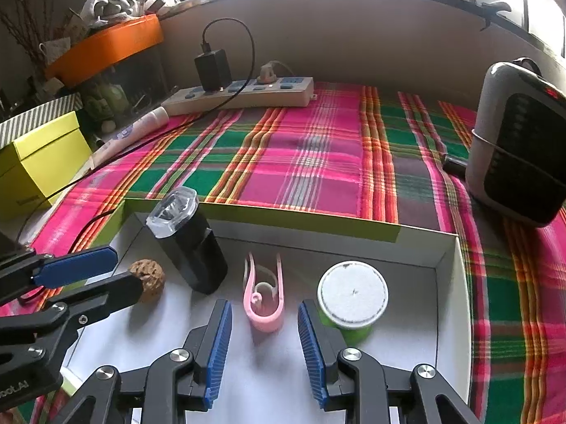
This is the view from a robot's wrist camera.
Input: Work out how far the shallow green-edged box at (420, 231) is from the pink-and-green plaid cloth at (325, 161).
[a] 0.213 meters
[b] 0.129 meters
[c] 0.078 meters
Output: b
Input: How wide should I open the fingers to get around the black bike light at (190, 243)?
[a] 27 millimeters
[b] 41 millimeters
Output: a
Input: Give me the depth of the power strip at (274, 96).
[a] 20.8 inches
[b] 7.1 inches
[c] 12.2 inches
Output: c
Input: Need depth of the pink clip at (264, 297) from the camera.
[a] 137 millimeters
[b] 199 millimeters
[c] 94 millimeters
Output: a
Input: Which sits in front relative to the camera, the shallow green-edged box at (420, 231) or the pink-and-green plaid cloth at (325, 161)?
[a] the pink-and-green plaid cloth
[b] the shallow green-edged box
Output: b
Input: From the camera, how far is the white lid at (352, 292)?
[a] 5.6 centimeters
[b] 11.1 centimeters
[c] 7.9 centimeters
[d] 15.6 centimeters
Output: b
